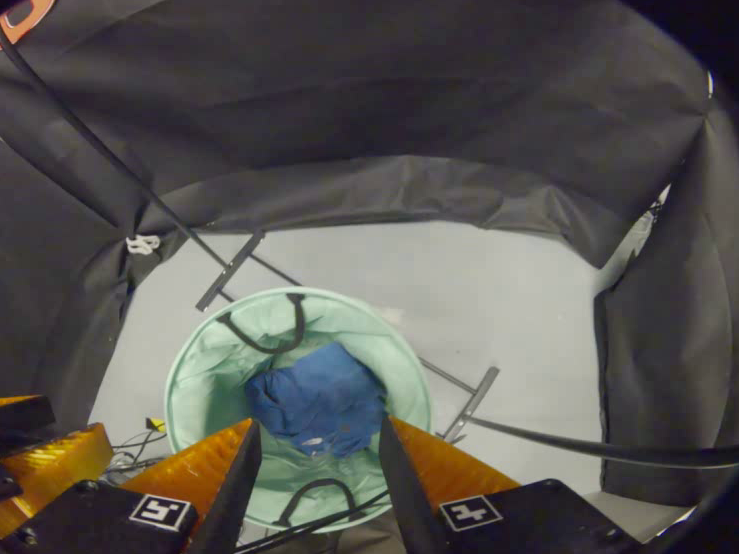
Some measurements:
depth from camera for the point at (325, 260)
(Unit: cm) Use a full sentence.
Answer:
The distance from the camera to the point at (325, 260) is 105.7 cm.
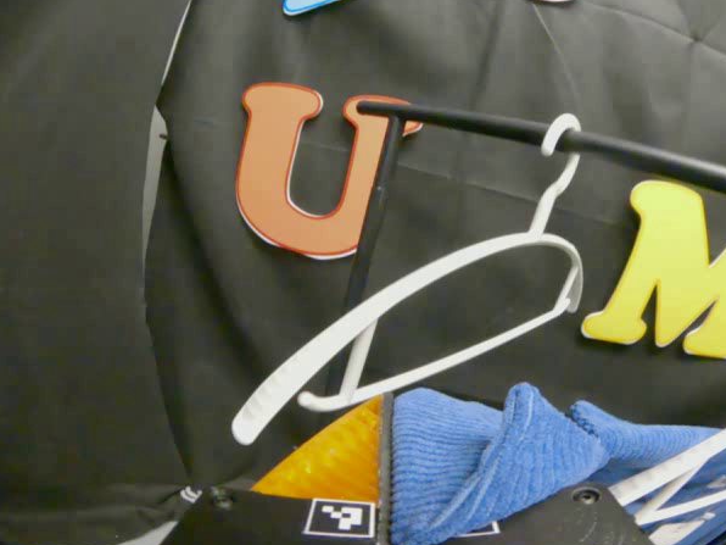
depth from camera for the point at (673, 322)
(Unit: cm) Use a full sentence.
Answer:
The distance from the camera to the point at (673, 322) is 41.9 cm.
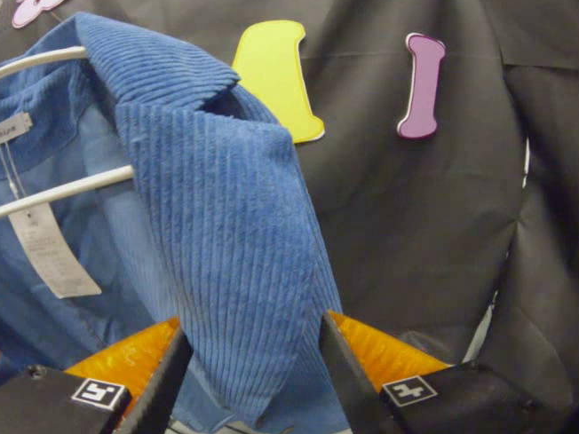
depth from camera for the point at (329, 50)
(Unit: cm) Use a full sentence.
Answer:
The distance from the camera to the point at (329, 50) is 51.4 cm.
